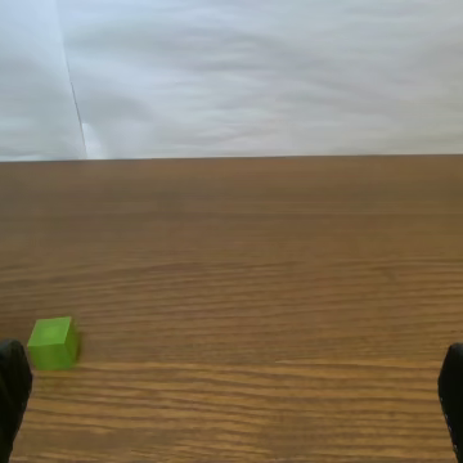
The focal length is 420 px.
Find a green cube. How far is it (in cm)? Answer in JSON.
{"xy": [53, 344], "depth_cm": 29.4}
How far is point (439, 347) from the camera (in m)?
0.318
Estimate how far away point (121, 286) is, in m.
0.391
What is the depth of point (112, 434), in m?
0.265
